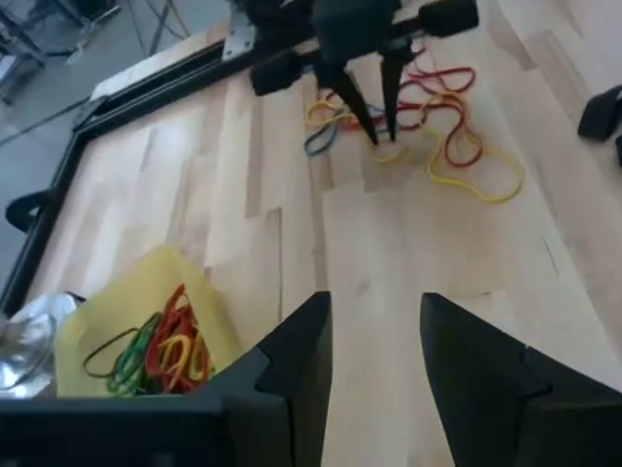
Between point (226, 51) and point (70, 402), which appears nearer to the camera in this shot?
point (70, 402)

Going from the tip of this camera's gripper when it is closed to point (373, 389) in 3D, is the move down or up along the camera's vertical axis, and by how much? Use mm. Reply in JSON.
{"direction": "down", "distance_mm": 87}

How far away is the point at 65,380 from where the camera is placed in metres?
0.339

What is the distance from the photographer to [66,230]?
58.4 centimetres

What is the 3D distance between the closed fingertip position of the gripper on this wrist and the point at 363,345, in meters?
0.208

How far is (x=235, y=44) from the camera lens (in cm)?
61.2

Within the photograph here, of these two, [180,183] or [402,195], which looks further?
[180,183]

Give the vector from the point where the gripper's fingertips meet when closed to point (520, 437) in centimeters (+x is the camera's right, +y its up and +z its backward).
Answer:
(1.2, -0.9, 5.2)

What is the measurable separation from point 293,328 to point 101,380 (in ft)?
1.139

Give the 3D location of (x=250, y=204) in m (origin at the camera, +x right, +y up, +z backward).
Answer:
(-0.062, 0.030, -0.444)

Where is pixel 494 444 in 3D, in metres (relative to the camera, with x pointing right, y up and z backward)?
(0.029, -0.034, -0.065)

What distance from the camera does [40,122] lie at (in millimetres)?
3267

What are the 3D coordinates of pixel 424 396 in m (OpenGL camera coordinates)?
(0.074, -0.106, -0.267)

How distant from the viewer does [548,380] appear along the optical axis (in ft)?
0.196

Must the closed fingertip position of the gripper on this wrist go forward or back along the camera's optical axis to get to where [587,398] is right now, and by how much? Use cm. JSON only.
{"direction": "back", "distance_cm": 5.4}

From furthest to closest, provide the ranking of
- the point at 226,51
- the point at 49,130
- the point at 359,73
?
the point at 49,130 > the point at 226,51 > the point at 359,73

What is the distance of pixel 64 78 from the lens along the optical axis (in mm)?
3561

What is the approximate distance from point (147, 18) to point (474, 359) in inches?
161.16

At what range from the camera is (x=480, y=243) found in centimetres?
30.5

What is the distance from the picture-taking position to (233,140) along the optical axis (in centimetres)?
52.2

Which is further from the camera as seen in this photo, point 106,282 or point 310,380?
point 106,282

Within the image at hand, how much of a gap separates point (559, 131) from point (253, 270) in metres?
0.287

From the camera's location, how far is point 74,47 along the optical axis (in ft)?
12.354

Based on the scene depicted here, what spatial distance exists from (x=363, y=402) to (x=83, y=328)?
0.255 metres

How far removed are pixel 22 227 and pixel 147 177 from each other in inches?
8.39

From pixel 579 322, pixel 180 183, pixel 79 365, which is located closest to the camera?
pixel 579 322

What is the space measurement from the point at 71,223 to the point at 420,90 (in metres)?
0.483
